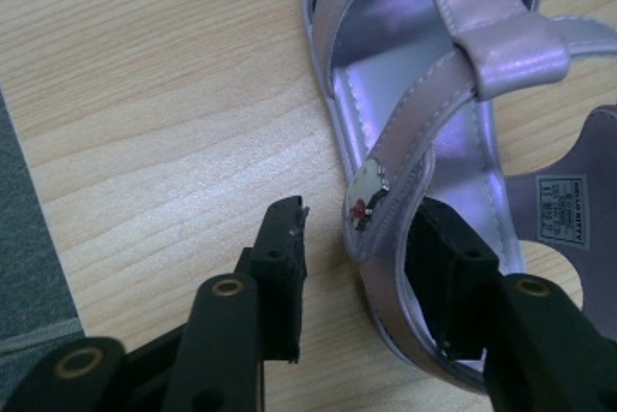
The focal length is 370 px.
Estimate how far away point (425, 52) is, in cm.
13.3
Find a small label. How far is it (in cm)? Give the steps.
Position in the image: (563, 201)
Endpoints: (563, 175), (563, 242)
Span in pixels = 242 - 175 = 67 px
Physical span: about 1.7 cm
Depth = focal length * physical span / span in pixels = 370 * 1.7 / 67 = 9.4 cm
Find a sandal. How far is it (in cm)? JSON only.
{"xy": [417, 60], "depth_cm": 13.3}
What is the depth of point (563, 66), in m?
0.063
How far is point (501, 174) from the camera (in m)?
0.131
